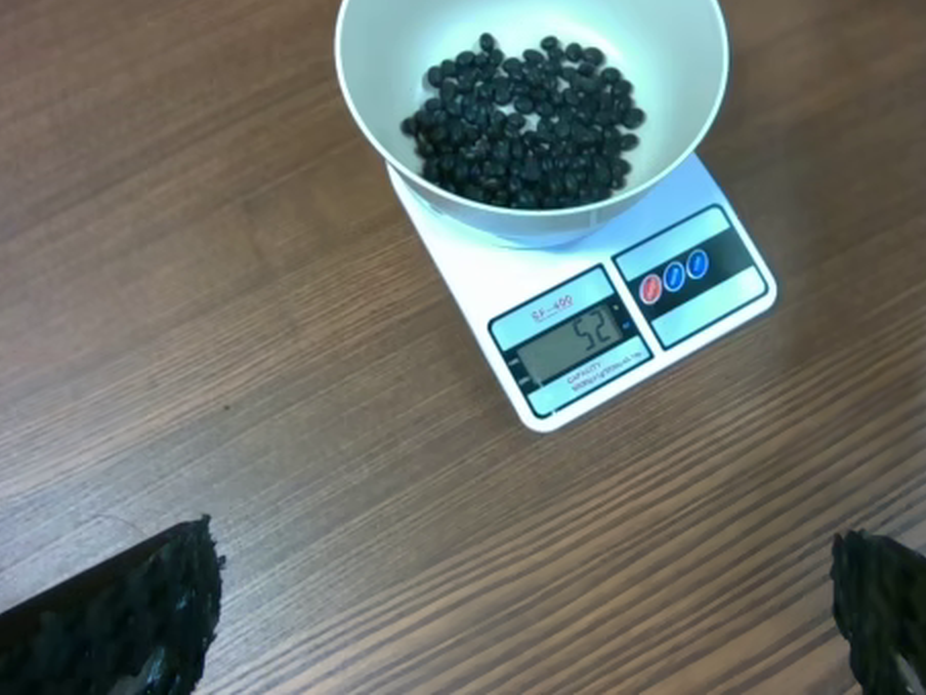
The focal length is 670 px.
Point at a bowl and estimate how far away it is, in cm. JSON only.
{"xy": [629, 7], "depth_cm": 33.4}
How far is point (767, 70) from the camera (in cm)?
40.4
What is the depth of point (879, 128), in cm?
39.7
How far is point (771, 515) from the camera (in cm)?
33.1
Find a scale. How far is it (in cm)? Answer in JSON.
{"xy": [597, 308], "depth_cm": 33.6}
